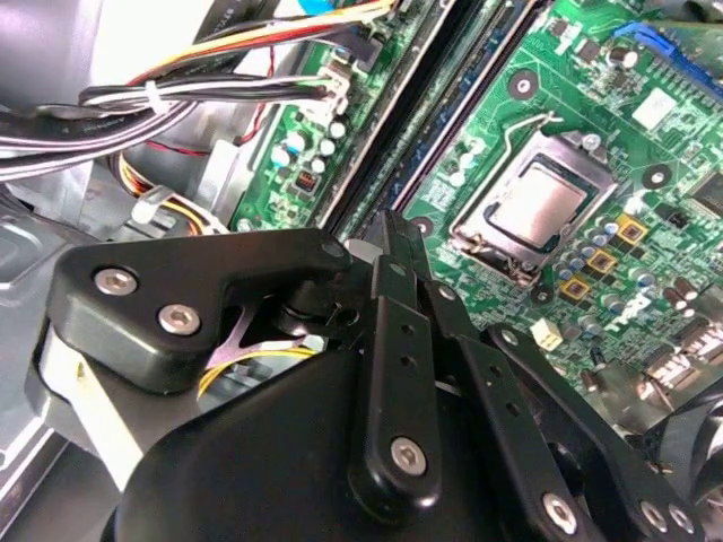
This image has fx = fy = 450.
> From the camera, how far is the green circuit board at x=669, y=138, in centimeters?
It's 18.6 centimeters away.
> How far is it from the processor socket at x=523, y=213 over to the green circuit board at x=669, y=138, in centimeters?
They're about 6.5 centimeters apart.
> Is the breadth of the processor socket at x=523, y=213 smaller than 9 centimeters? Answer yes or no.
Yes
